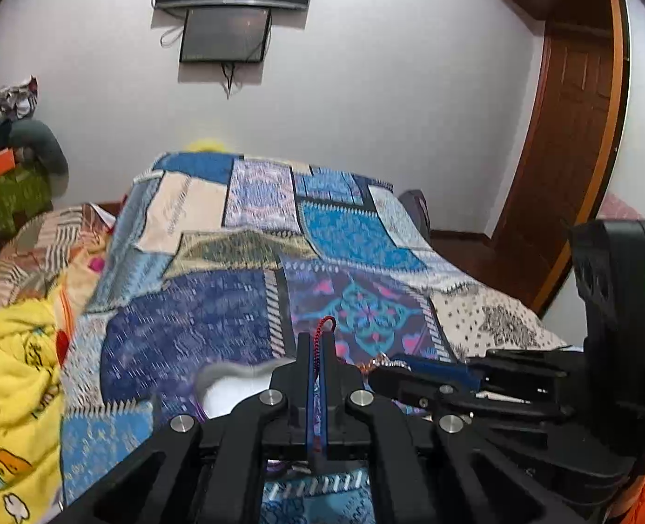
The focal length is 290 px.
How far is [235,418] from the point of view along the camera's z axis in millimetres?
67

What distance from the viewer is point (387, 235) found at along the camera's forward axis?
0.71m

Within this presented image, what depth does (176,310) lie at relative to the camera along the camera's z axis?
28.8 centimetres

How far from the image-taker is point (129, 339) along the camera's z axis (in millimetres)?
244

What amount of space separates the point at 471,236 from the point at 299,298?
7.241 feet

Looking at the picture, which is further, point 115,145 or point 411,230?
point 115,145

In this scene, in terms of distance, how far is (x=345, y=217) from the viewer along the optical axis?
716 millimetres

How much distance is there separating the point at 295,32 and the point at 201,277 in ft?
4.47

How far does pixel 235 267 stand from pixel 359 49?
1420 mm

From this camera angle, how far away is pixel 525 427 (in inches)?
2.90

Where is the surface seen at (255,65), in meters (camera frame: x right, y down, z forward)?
(-0.319, -0.959, 1.127)

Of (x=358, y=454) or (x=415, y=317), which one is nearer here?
(x=358, y=454)

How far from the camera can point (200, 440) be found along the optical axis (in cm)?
6.1

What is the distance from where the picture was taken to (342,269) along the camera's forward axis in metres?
0.42

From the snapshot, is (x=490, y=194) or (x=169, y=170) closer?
(x=169, y=170)

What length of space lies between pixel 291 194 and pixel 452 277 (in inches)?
17.36

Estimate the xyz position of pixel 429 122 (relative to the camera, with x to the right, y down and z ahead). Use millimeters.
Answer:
(651, -850, 1507)

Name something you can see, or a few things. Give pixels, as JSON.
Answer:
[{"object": "red braided cord", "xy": [317, 342]}]
